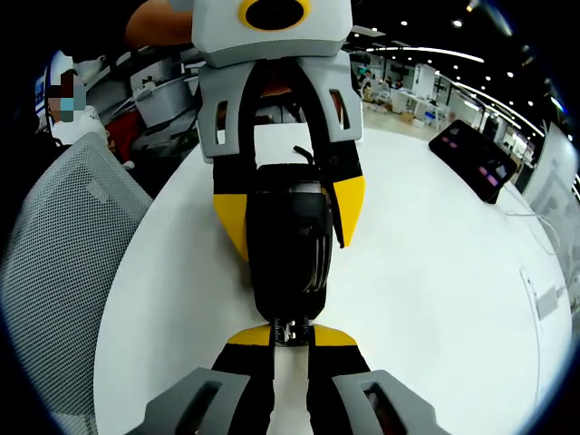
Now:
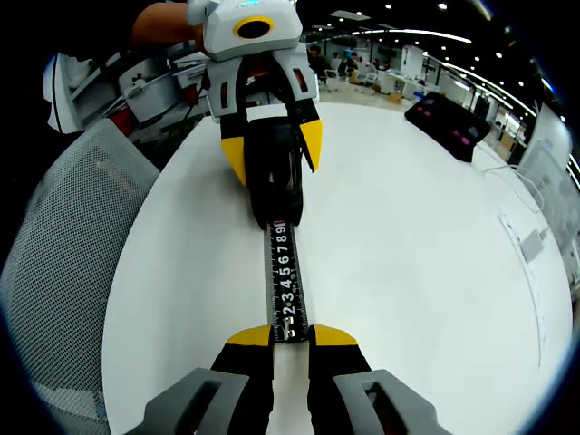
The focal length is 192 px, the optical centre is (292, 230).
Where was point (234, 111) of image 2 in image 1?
[234, 151]
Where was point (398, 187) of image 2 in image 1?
[430, 246]
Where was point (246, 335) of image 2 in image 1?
on the gripper
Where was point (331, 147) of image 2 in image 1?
hidden
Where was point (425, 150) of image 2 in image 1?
[452, 191]
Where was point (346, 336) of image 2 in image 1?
on the gripper
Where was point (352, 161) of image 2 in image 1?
[379, 209]
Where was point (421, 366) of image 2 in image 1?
out of view
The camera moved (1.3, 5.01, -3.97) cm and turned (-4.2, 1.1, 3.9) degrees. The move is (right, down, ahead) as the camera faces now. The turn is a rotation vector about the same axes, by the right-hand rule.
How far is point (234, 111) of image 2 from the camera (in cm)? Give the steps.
Match in image 1: (234, 151)
Lens distortion: too large to triangulate
Depth ≈ 13.9 cm
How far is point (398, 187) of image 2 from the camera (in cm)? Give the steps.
Match in image 1: (430, 246)
Lens distortion: too large to triangulate
Depth ≈ 21.3 cm
